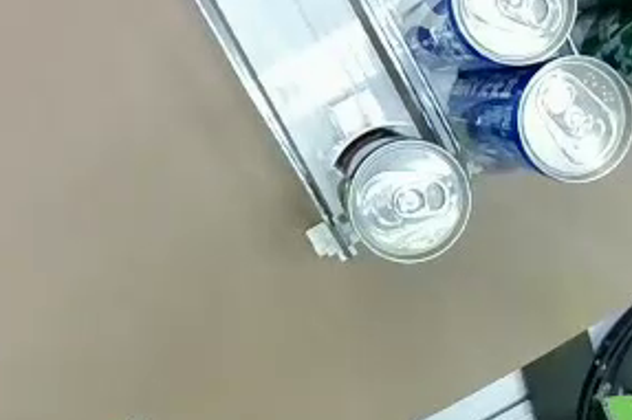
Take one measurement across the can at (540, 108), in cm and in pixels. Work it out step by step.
Physical size ≈ 4.8 cm
Edge pixels: (535, 69), (551, 176)
Size in pixels = √((551 − 535)² + (176 − 69)²) = 108 px
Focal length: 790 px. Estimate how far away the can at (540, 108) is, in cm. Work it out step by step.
Distance from the camera = focal length × physical size ÷ size in pixels = 790 × 4.8 ÷ 108 = 35.1 cm
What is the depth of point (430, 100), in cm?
46.7
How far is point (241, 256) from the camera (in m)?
0.473
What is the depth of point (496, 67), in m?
0.371
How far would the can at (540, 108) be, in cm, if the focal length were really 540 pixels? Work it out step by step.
Distance from the camera = focal length × physical size ÷ size in pixels = 540 × 4.8 ÷ 108 = 24.0 cm
